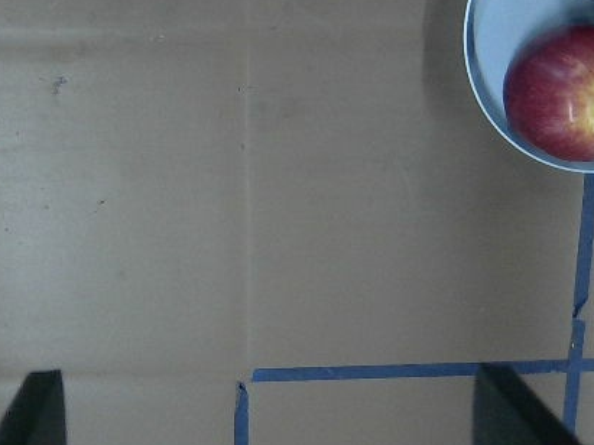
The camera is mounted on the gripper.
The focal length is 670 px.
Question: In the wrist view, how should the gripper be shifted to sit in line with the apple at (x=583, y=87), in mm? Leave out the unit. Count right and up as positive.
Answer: [+190, +67]

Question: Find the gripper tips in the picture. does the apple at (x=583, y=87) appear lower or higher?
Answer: higher

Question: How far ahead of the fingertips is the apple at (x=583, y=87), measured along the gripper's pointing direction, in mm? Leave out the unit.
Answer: 221

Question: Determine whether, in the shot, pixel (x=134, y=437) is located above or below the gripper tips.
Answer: below

